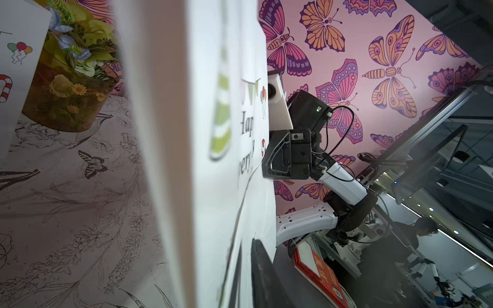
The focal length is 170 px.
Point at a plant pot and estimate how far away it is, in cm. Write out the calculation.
Location: (67, 96)
Edges: (52, 128), (77, 72)
Apparent size = √((77 - 52)² + (128 - 72)²) = 61 px
Actual size ≈ 15.0 cm
Depth = focal length × actual size / apparent size = 170 × 15.0 / 61 = 41.8 cm
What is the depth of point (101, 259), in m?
0.31
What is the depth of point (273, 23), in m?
0.66
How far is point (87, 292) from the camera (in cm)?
26.9
